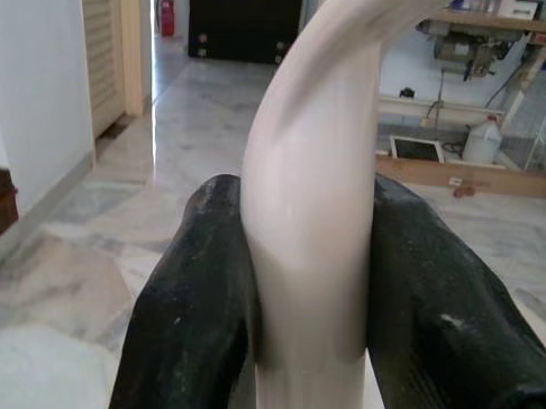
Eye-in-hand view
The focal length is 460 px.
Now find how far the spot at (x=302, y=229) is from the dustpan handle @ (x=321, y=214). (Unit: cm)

0.4 cm

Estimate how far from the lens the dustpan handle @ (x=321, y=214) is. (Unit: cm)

6.5 cm

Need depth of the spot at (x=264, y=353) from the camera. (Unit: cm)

7.7 cm

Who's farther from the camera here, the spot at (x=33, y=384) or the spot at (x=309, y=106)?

the spot at (x=33, y=384)

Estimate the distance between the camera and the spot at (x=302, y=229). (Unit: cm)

6.5 cm

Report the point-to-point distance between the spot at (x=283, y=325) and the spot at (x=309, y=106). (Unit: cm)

3.4 cm

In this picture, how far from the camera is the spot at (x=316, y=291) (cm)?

6.8 cm

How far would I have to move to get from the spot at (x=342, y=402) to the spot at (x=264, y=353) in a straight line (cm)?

1.8 cm

